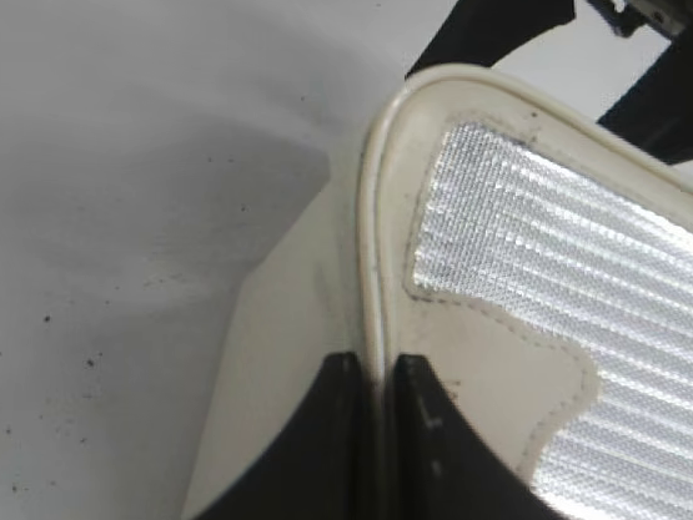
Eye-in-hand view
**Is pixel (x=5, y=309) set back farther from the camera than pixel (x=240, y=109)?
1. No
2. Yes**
1

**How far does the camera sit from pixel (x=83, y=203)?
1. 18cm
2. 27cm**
2

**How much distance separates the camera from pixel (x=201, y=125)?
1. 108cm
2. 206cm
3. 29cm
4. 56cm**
3

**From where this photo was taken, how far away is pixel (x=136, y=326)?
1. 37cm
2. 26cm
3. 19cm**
2

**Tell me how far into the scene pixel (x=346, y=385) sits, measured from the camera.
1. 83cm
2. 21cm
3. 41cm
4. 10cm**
4

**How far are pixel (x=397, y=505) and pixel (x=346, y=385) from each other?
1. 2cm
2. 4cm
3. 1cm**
1

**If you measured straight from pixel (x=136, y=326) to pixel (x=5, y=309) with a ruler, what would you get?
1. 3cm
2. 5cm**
2

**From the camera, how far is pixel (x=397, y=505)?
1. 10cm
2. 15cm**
1

